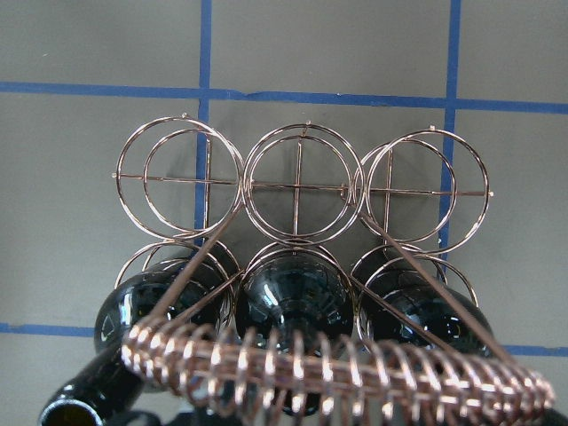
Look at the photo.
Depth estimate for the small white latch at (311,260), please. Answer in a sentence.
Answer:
I can't find the small white latch in this picture.
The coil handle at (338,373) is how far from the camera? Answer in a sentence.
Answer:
Looking through the camera, the coil handle at (338,373) is about 11.5 centimeters away.
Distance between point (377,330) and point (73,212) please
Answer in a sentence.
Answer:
The actual distance between point (377,330) and point (73,212) is close to 31.2 centimeters.
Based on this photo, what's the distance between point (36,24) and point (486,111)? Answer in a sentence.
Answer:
The real-world distance between point (36,24) and point (486,111) is approximately 44.1 centimeters.
